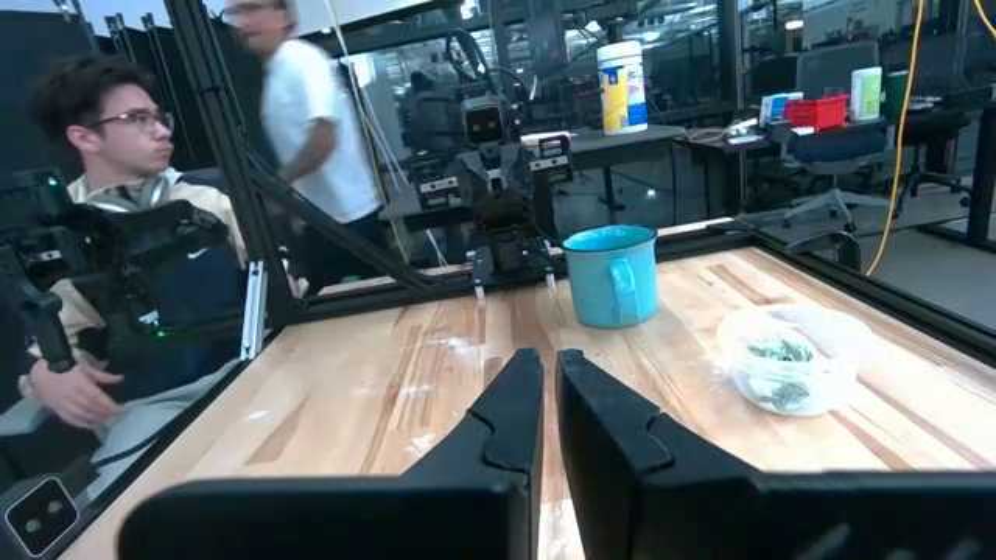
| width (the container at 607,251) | 9.7 centimeters |
